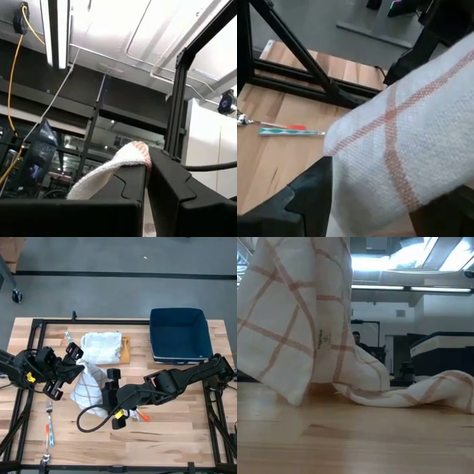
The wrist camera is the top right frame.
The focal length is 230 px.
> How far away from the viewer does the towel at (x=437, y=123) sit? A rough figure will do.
8 cm
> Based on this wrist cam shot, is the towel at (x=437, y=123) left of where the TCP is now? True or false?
false
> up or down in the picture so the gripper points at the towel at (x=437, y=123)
up
